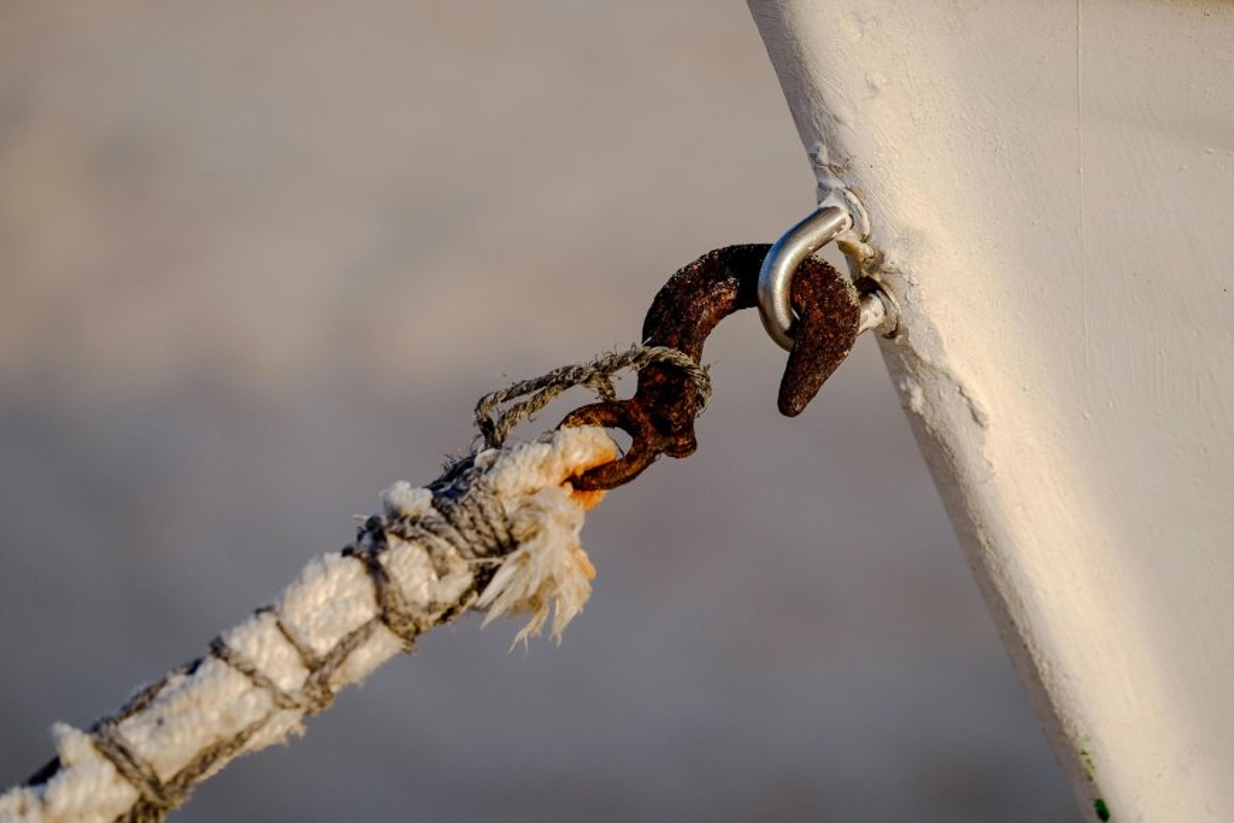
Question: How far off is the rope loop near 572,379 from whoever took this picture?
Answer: 0.534 metres

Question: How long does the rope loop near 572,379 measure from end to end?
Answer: 0.065 metres

